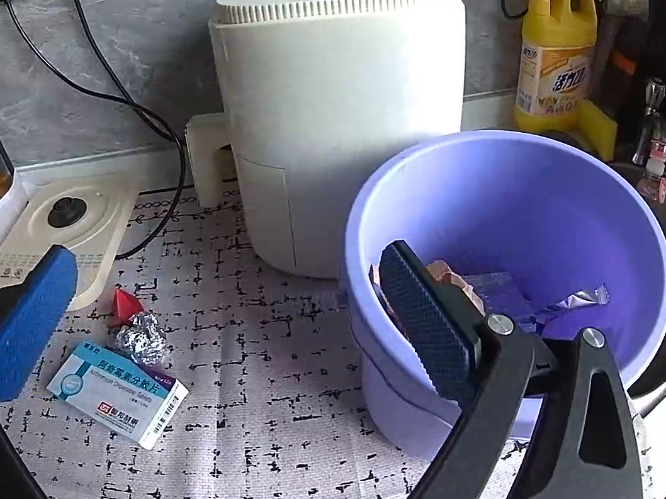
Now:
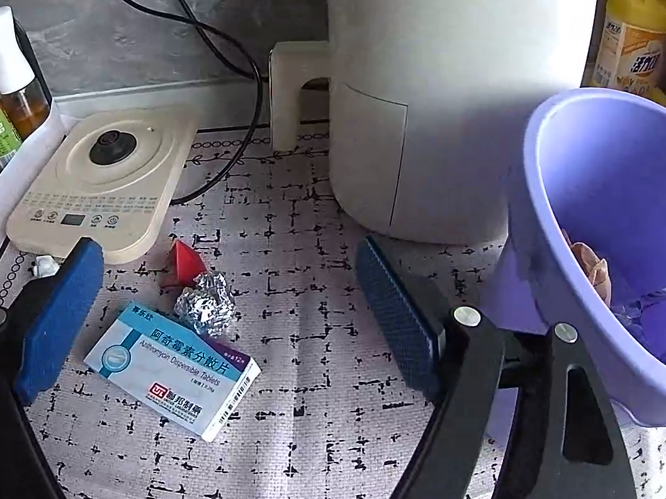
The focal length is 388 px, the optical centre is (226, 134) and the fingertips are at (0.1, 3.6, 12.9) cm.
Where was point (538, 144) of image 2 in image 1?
[371, 199]
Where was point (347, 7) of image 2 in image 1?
[232, 92]
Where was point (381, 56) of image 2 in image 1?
[262, 131]
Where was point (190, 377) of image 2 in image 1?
[128, 396]
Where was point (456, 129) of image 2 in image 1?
[337, 183]
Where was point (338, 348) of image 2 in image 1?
[254, 371]
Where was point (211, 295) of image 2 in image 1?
[142, 331]
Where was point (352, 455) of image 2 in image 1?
[268, 459]
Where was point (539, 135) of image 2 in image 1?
[376, 190]
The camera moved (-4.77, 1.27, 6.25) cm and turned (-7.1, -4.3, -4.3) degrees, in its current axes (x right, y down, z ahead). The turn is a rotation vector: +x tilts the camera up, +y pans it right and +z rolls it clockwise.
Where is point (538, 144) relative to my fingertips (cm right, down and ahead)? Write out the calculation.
Match in image 1: (371, 199)
Lens distortion: too large to triangulate
Estimated depth ~ 13.0 cm
Right of the camera ~ 13.8 cm
Down from the camera ~ 0.4 cm
Offset = (right, down, depth) - fingertips = (13.8, 0.4, 13.0) - (0.1, 3.6, 12.9) = (13.7, -3.2, 0.1) cm
Between the fingers? no
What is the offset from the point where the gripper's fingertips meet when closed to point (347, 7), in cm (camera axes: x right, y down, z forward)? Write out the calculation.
Match in image 1: (232, 92)
Lens distortion: too large to triangulate
Estimated depth ~ 22.4 cm
Right of the camera ~ 7.5 cm
Down from the camera ~ -7.9 cm
Offset = (right, down, depth) - fingertips = (7.5, -7.9, 22.4) - (0.1, 3.6, 12.9) = (7.4, -11.5, 9.5) cm
Between the fingers? no
